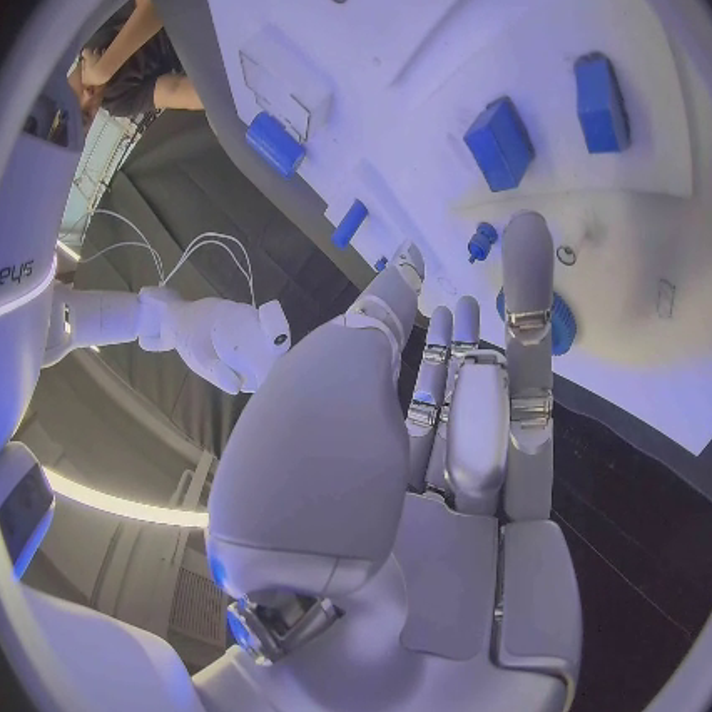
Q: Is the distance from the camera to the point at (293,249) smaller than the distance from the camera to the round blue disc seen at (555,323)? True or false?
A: False
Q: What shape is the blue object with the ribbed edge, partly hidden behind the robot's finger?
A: It looks round, like a disc with a ridged rim.
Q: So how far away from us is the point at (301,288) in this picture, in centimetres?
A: That's 127.3 cm.
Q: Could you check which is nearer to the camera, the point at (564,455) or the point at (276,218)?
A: The point at (564,455), it seems.
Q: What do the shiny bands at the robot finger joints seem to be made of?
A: They seem to be made of metal.
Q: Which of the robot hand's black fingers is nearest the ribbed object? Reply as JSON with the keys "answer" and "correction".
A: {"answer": null, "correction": "The robot hand's fingers are not black; they are pale grey with shiny metallic joints."}
